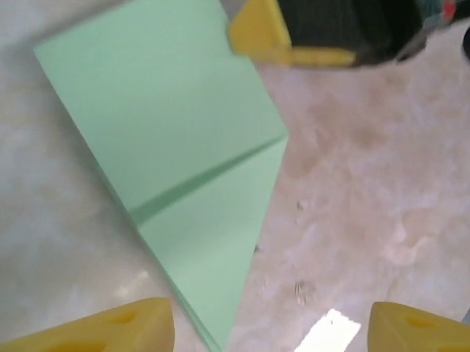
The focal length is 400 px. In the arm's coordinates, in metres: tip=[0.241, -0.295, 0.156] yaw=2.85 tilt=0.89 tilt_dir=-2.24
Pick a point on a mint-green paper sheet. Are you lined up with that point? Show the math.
Mint-green paper sheet: at (176, 118)
Going straight down, the gripper lands at: (157, 319)
Offset right in the image ≈ -0.010 m (as if seen from straight overhead; perspective puts the point's pixel right of the landing spot)
Offset up in the image ≈ 0.094 m
Image right, in the arm's axes = (cos(yaw), sin(yaw)) = (cos(2.85), sin(2.85)) = (-0.958, 0.287)
Image up, in the arm's axes = (-sin(yaw), cos(yaw)) = (-0.287, -0.958)
Move = offset right · image right + offset up · image up = -0.010 · (-0.958, 0.287) + 0.094 · (-0.287, -0.958) = (-0.017, -0.093) m
Goal = tip + move = (0.241, -0.295) + (-0.017, -0.093) = (0.224, -0.388) m
Length of the move = √((-0.017)² + (-0.093)²) = 0.095 m
Lined up (within 0.02 m)? 0.095 ≥ 0.02, so no
